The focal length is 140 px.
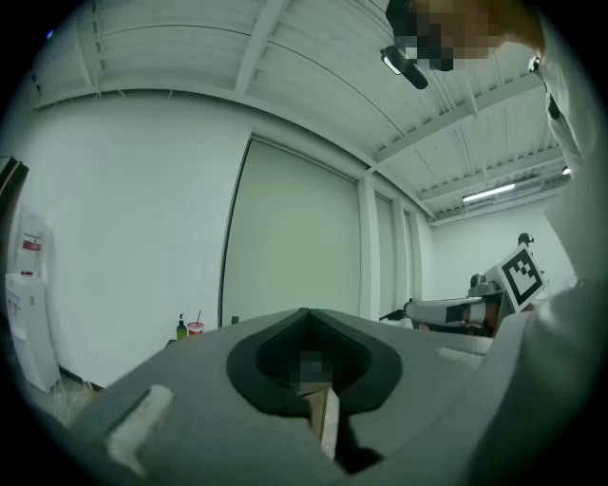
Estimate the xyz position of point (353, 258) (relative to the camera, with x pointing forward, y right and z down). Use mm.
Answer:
(1648, 583, 224)

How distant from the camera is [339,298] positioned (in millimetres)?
1446

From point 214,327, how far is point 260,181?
119.7 centimetres

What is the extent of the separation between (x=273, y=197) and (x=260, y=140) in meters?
0.659

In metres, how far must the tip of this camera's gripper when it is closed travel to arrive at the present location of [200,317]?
0.999

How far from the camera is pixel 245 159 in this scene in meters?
1.166

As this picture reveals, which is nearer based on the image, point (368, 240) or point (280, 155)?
point (280, 155)

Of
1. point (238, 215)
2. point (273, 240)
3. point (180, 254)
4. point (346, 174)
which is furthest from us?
point (346, 174)

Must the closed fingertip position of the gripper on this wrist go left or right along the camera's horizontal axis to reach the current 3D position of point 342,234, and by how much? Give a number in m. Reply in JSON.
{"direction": "right", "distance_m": 0.422}

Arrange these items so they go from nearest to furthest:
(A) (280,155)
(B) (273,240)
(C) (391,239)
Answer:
1. (B) (273,240)
2. (A) (280,155)
3. (C) (391,239)

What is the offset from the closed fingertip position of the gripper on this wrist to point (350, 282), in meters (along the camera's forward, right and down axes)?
(1.446, 0.506, 0.432)

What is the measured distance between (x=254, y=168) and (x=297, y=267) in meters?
0.991

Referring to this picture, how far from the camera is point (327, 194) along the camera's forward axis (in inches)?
62.79

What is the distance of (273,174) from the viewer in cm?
128.8

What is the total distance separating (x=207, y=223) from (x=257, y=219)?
1.338 feet

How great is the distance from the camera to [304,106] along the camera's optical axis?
116.6 cm

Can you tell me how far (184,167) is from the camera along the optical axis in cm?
77.4

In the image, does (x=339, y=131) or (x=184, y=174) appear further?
(x=339, y=131)

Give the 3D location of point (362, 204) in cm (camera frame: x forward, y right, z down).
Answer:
(182.6, 77.4, -47.8)

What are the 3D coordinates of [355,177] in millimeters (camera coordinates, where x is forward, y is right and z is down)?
(1897, 728, -889)

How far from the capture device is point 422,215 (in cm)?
294.2

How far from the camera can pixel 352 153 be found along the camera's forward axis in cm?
157.8

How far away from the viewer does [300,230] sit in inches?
52.83

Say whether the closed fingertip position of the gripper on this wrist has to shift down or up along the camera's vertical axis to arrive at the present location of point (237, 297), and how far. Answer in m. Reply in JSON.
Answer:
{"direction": "down", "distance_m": 0.378}

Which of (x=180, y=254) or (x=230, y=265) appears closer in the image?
(x=180, y=254)

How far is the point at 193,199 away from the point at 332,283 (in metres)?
1.408

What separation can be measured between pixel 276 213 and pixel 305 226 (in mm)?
303
